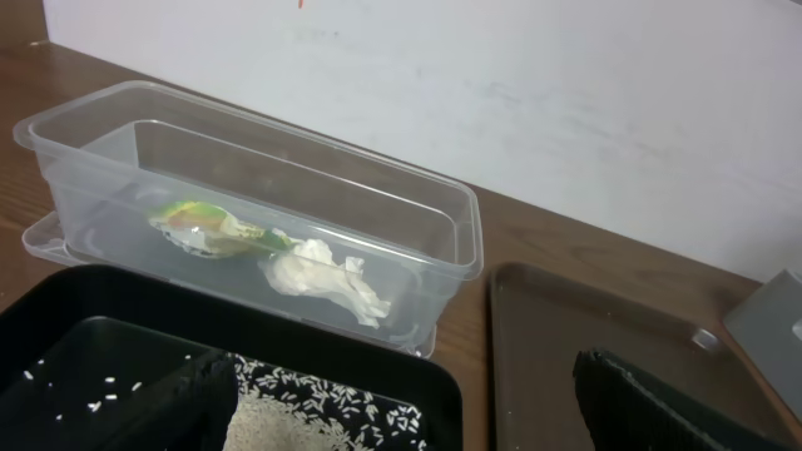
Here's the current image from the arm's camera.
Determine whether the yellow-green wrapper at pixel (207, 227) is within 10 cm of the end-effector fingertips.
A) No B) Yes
A

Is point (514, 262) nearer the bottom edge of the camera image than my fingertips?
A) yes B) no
B

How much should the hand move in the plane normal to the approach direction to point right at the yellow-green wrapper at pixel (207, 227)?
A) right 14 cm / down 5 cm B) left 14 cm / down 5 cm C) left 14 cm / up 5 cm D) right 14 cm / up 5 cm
B

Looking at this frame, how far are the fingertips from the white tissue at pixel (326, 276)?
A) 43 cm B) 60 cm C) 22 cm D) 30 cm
C

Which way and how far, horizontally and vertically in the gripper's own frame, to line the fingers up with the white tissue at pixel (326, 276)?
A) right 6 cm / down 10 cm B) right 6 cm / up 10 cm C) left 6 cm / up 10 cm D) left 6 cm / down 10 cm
D

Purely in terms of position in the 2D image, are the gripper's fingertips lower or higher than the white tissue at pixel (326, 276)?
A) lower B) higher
A

